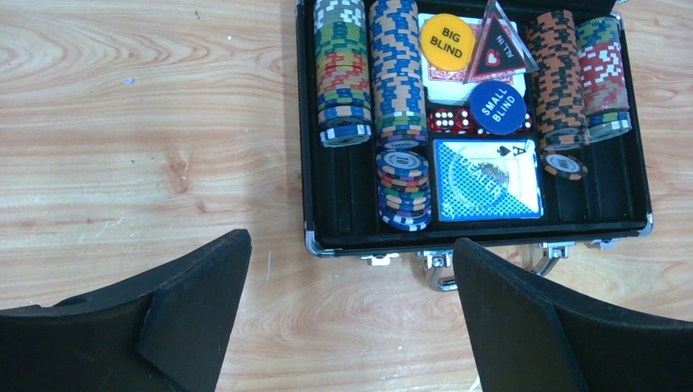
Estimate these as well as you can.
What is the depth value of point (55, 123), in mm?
~252 millimetres
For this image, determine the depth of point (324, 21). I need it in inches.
~10.1 inches
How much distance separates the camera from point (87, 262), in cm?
~24.6 centimetres
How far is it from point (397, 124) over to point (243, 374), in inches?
~8.4 inches
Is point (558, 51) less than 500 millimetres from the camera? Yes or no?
Yes
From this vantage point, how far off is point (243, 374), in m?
~0.257 metres
